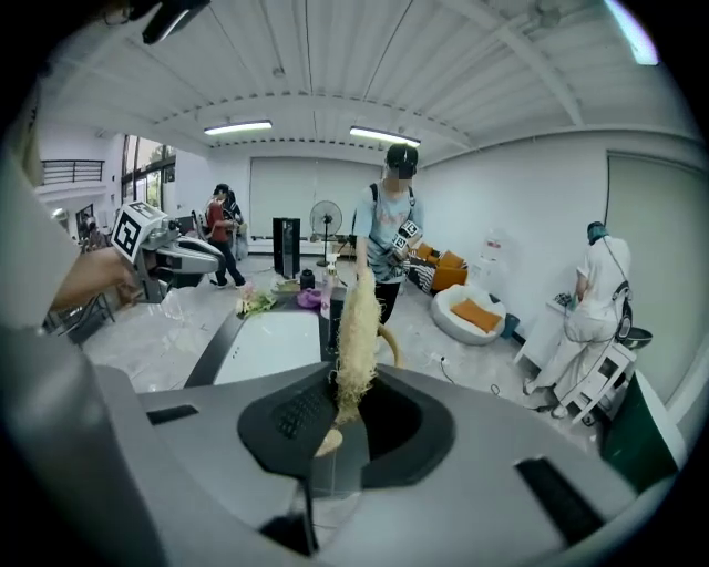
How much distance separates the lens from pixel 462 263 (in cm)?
282.4

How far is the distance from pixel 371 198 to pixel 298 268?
2534 mm

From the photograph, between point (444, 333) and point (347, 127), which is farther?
point (347, 127)

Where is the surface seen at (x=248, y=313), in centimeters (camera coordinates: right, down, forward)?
(-44.1, 13.8, 62.7)

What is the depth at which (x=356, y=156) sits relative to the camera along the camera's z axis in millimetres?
3844

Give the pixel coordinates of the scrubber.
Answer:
(358, 321)

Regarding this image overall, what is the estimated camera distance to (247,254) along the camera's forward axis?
13.762 ft

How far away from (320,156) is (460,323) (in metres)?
4.740

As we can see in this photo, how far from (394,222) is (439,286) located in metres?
2.217

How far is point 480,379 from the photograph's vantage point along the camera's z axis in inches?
47.78

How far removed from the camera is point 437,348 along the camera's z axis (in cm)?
162.9

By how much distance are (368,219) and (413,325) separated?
1558 mm

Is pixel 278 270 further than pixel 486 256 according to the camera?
Yes

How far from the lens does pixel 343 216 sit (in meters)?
4.573

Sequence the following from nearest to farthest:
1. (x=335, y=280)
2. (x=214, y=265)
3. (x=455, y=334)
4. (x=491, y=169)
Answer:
1. (x=214, y=265)
2. (x=335, y=280)
3. (x=455, y=334)
4. (x=491, y=169)

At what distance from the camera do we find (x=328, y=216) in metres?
3.631

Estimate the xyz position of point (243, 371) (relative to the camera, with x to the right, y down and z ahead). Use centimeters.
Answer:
(-32.0, 26.2, 39.7)

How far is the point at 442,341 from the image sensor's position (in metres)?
1.730
